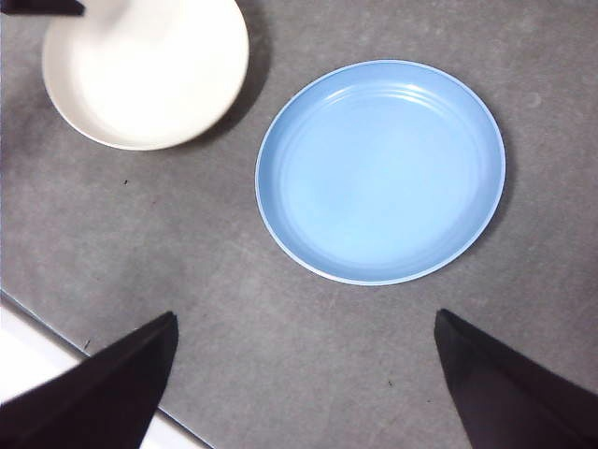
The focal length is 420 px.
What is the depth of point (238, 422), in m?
0.327
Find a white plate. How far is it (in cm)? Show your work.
Position in the image: (146, 65)
Edge pixels: (43, 74), (244, 74)
Size in the image = 244 − 43 = 201 px
True size ≈ 20.7 cm
Distance = focal length × true size ÷ size in the image = 420 × 20.7 ÷ 201 = 43.3 cm
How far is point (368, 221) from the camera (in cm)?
34.9
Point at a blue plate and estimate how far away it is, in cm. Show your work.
Position in the image: (380, 170)
Edge pixels: (255, 173), (505, 173)
Size in the image = 505 − 255 = 250 px
True size ≈ 19.9 cm
Distance = focal length × true size ÷ size in the image = 420 × 19.9 ÷ 250 = 33.4 cm
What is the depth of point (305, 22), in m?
0.436
